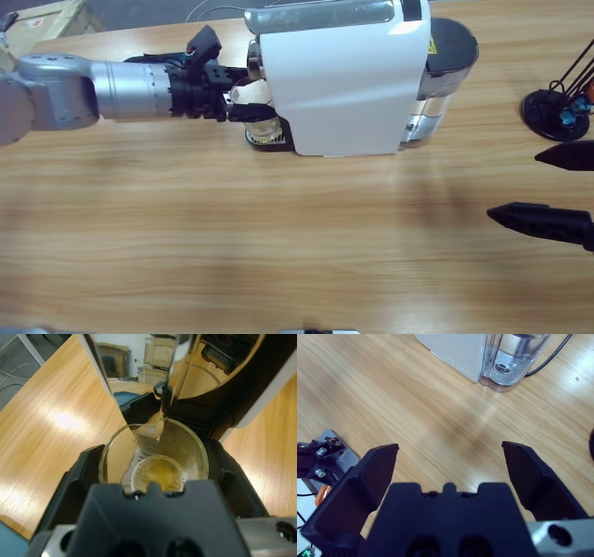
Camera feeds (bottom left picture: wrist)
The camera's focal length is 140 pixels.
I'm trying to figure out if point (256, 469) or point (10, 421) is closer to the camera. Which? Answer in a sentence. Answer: Between point (10, 421) and point (256, 469), the nearer to the camera turns out to be point (256, 469).
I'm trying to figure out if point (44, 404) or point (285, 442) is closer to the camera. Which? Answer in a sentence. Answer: Between point (285, 442) and point (44, 404), the nearer to the camera turns out to be point (285, 442).
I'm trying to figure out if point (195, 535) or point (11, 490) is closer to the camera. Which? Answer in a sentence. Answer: Between point (11, 490) and point (195, 535), the nearer to the camera turns out to be point (195, 535).
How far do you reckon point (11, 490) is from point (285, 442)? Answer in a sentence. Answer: Going straight from point (11, 490) to point (285, 442) covers 41.9cm.
